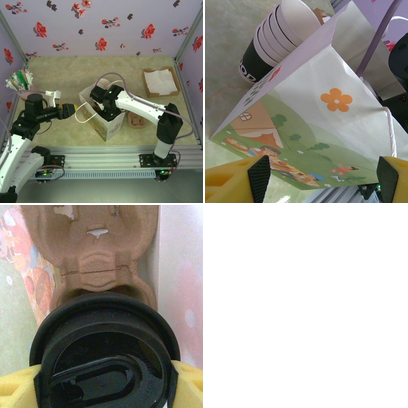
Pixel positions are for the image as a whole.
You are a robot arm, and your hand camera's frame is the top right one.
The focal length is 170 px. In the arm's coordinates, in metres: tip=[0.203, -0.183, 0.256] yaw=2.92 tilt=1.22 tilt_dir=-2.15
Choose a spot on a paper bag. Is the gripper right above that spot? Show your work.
Paper bag: pixel (325, 139)
Going straight down, the gripper lands at: (209, 182)
Error right in the image ≈ 0.053 m
Error up in the image ≈ 0.036 m
Image right, in the arm's axes = (cos(yaw), sin(yaw)) = (cos(2.92), sin(2.92)) = (-0.976, 0.220)
Image up, in the arm's axes = (-sin(yaw), cos(yaw)) = (-0.220, -0.976)
Move = error right * image right + error up * image up = 0.053 * (-0.976, 0.220) + 0.036 * (-0.220, -0.976) = (-0.060, -0.023) m
New position = tip + move = (0.203, -0.183) + (-0.060, -0.023) = (0.143, -0.206) m
Length of the move = sqrt((-0.060)^2 + (-0.023)^2) = 0.064 m
Lined up (within 0.02 m)? 0.064 >= 0.02, so no
